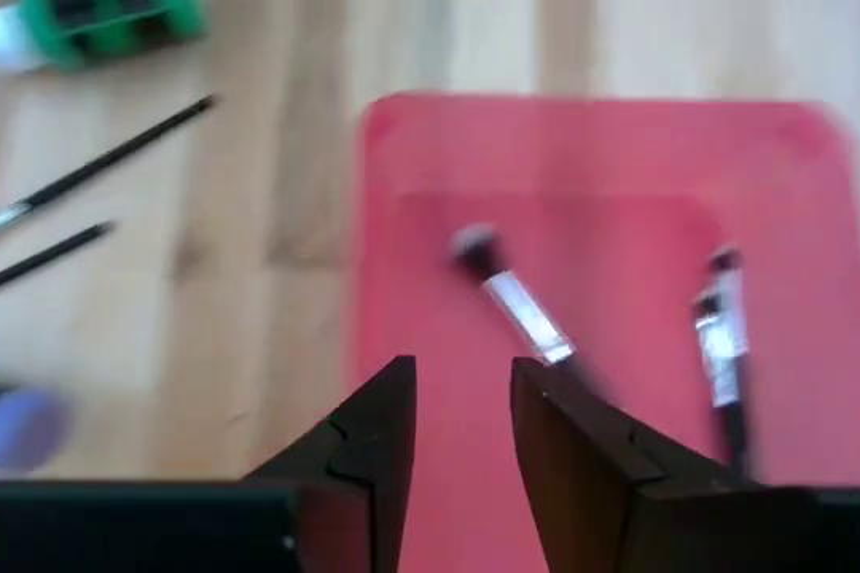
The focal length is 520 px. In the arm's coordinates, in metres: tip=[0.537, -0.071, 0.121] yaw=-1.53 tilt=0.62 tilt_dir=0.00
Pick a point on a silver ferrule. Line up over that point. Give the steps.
Silver ferrule: at (551, 344)
Going straight down, the gripper lands at: (430, 403)
Gap right in the image ≈ 0.052 m
Gap up in the image ≈ 0.026 m
Image right, in the arm's axes = (cos(yaw), sin(yaw)) = (cos(-1.53), sin(-1.53)) = (0.041, -0.999)
Image up, in the arm's axes = (-sin(yaw), cos(yaw)) = (0.999, 0.041)
Move = gap right · image right + gap up · image up = 0.052 · (0.041, -0.999) + 0.026 · (0.999, 0.041) = (0.028, -0.051) m
New position = tip + move = (0.537, -0.071) + (0.028, -0.051) = (0.565, -0.122) m
Distance to move = √(0.028² + (-0.051)²) = 0.058 m
Lined up before the move (within 0.02 m)? 0.058 ≥ 0.02, so no
